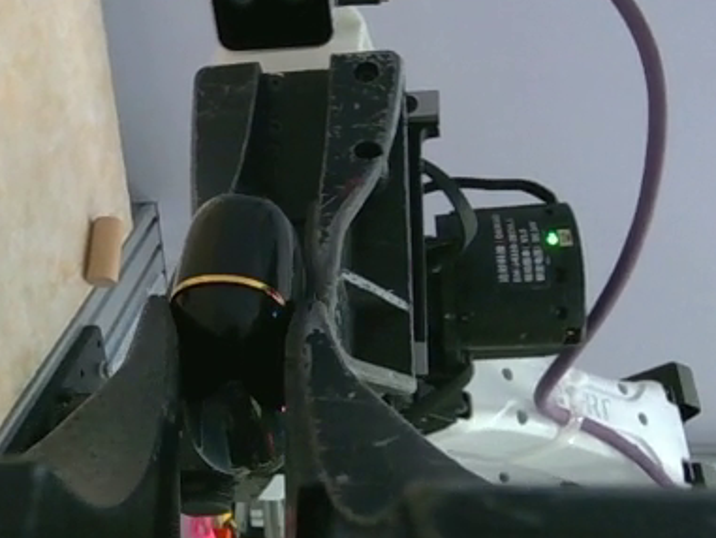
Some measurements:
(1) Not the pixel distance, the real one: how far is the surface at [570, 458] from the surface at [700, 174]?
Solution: ~40.1cm.
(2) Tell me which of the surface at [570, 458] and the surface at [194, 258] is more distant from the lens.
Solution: The surface at [570, 458].
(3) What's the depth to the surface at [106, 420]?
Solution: ~8.8cm.
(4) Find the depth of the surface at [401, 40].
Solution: ~69.7cm.
